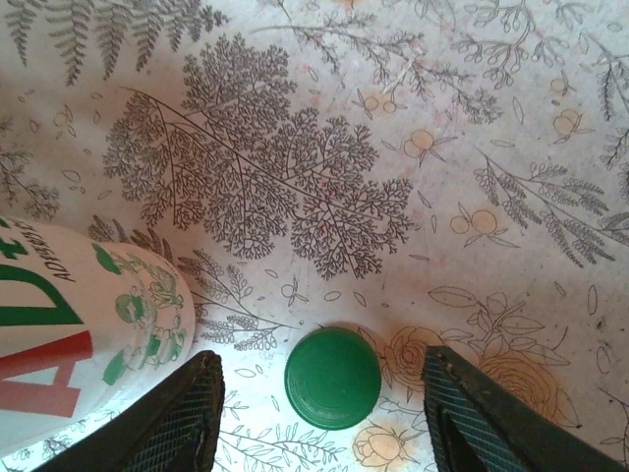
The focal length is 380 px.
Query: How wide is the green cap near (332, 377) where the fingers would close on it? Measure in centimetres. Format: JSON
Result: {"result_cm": 4.0}
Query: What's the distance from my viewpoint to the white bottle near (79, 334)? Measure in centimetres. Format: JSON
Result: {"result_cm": 9.1}
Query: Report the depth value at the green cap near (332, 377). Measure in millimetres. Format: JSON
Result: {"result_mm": 158}
